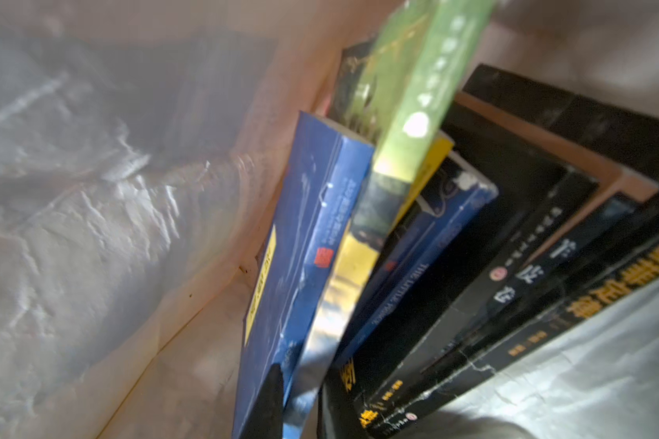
In the camera's view, which way, right or left, should the dark blue book seen at (x=459, y=190) be pushed to move it away from the gripper? Answer: Right
Splitting the image down the middle and listing items per half, on which half's list, left or right, does the dark blue book seen at (x=459, y=190) appear? Answer: Right
